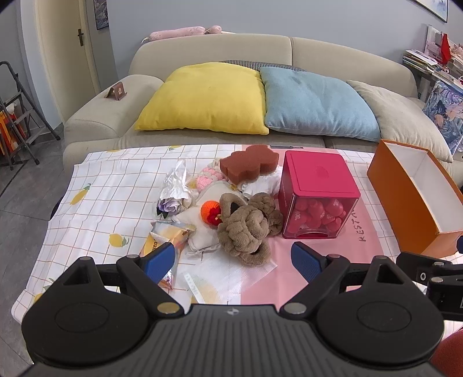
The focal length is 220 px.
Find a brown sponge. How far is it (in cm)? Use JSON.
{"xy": [243, 165], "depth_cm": 42.8}
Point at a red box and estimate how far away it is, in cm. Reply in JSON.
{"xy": [319, 194], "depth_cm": 31.4}
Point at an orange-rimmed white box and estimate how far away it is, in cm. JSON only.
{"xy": [415, 192], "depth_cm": 31.8}
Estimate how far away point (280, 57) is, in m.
1.038
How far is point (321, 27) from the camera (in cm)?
100.9
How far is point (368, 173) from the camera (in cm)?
51.6
